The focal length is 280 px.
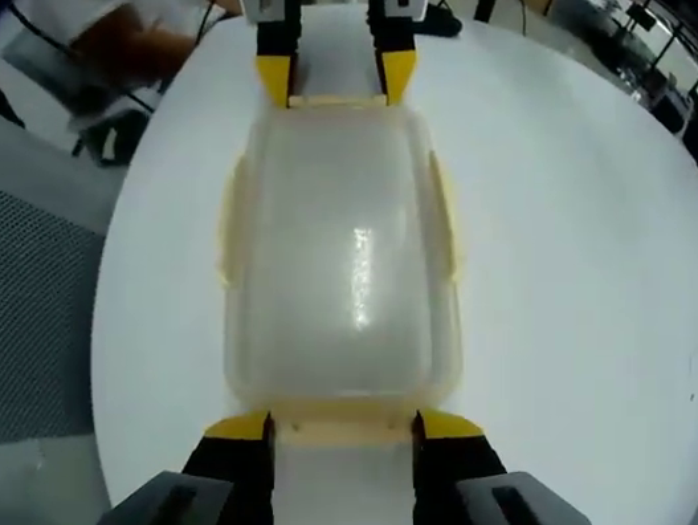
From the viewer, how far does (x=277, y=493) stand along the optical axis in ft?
0.332

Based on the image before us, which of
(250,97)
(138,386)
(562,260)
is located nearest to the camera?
(138,386)

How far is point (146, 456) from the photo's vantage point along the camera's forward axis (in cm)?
10.2

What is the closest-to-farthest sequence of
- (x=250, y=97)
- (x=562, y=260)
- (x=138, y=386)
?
(x=138, y=386) → (x=562, y=260) → (x=250, y=97)

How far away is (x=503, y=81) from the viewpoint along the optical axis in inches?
7.55

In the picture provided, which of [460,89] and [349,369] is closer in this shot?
[349,369]

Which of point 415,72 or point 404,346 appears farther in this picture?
point 415,72

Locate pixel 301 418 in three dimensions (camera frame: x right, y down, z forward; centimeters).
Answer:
(-2.0, 6.6, 10.5)

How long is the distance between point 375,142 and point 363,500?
7.80 inches

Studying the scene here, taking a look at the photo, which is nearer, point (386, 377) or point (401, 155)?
point (386, 377)

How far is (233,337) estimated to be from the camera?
0.125 m

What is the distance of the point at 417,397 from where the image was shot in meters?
0.116

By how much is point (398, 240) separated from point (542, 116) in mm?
194

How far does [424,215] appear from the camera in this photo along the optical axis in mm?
145

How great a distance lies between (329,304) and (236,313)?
4.6 centimetres

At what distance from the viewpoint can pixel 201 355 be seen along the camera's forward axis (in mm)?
122

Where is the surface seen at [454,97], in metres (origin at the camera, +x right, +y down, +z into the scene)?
(0.081, -0.127, 0.177)

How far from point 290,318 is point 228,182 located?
0.089m

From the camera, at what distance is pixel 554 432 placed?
10.8 centimetres

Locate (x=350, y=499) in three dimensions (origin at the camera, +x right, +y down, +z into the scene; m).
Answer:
(0.001, 0.115, 0.101)

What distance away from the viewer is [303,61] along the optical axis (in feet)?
0.622

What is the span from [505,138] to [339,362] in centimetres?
18.5

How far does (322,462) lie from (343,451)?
0.041ft
